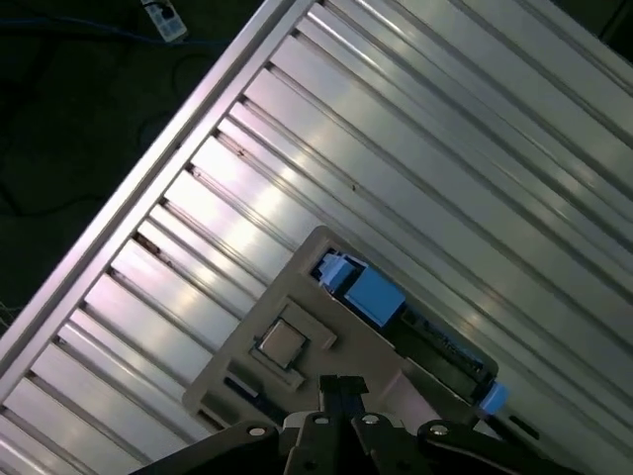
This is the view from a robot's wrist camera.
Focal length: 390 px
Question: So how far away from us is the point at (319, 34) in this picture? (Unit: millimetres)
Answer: Around 366 mm.

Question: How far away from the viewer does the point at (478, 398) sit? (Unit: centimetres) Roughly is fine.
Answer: 21 cm, roughly.

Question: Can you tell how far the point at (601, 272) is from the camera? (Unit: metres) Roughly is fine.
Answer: About 0.37 m.

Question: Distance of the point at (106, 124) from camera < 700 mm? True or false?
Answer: False

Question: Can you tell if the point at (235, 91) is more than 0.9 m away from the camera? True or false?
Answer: False

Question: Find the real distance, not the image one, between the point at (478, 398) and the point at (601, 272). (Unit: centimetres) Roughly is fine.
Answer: approx 26 cm

